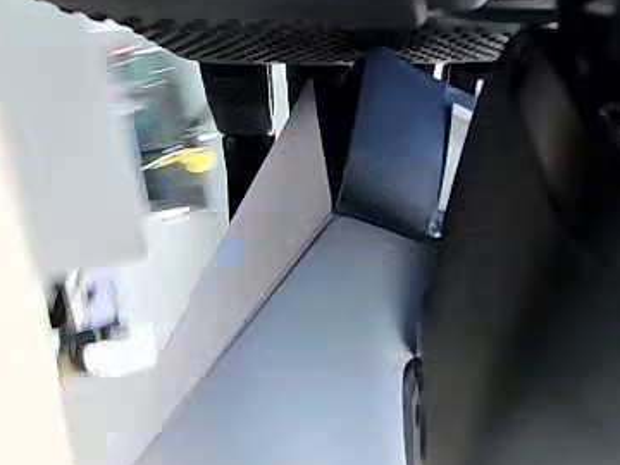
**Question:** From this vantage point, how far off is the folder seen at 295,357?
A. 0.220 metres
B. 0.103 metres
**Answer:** B. 0.103 metres

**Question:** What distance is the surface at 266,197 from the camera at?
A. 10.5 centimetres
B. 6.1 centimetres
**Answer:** A. 10.5 centimetres

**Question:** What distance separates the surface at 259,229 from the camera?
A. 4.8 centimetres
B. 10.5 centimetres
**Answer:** B. 10.5 centimetres

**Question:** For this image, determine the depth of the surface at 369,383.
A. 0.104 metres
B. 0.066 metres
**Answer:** A. 0.104 metres

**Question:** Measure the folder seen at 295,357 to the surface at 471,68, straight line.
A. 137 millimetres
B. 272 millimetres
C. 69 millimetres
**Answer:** C. 69 millimetres

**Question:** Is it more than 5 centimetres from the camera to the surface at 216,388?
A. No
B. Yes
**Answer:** B. Yes

